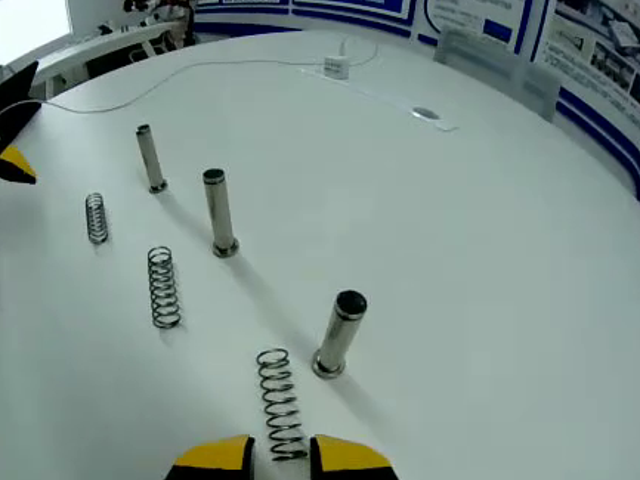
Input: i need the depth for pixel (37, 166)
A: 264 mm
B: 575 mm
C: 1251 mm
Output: A: 264 mm
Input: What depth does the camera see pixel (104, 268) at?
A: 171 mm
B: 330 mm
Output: A: 171 mm
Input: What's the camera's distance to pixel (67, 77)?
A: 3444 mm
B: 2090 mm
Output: B: 2090 mm
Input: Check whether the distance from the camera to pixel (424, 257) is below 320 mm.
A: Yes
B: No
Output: A: Yes
